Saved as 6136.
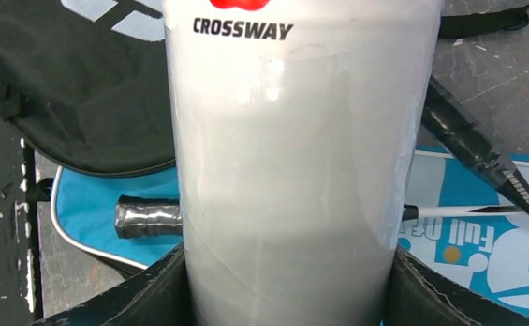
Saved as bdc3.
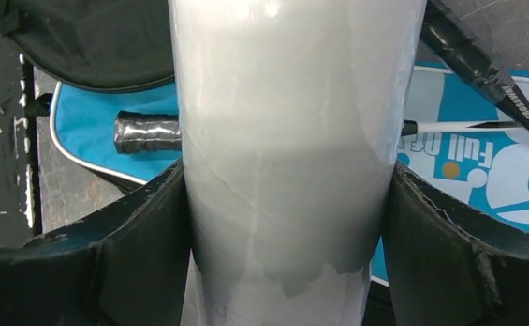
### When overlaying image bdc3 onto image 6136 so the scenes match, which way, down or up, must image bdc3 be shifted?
Down.

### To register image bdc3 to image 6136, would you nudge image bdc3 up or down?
Down.

